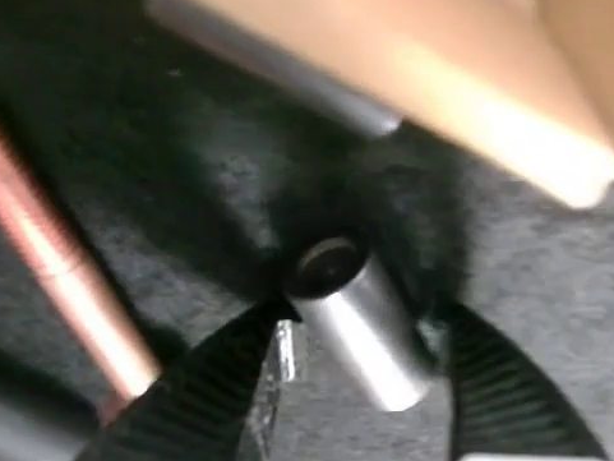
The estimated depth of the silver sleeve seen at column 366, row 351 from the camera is 11.1 centimeters.
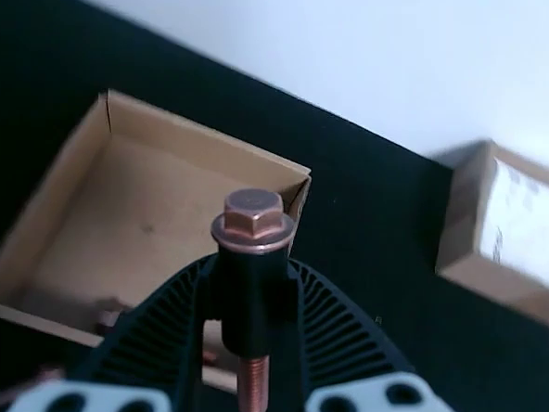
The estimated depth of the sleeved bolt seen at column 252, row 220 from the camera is 10.7 centimeters.
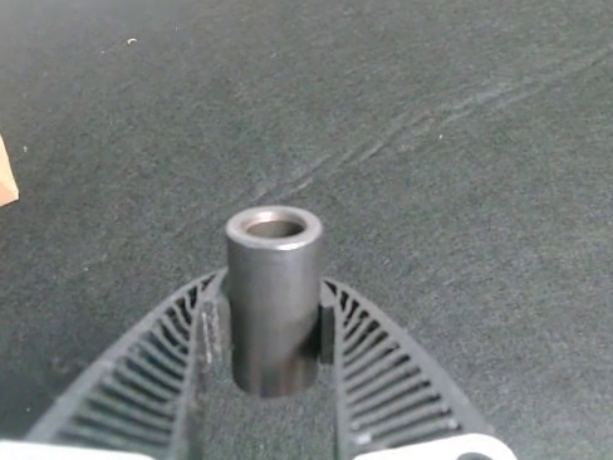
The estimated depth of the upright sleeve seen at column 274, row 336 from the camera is 11.9 centimeters.
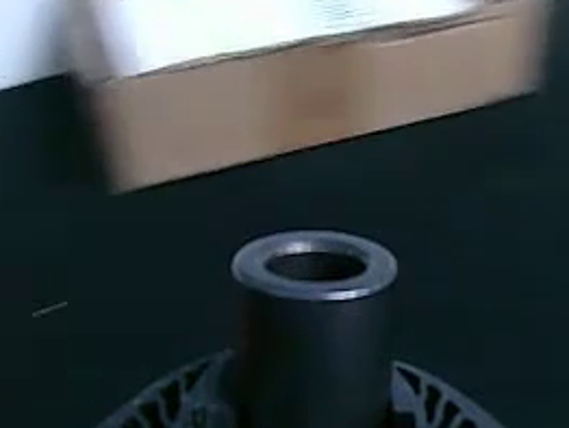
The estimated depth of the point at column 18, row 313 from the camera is 34.5 centimeters.
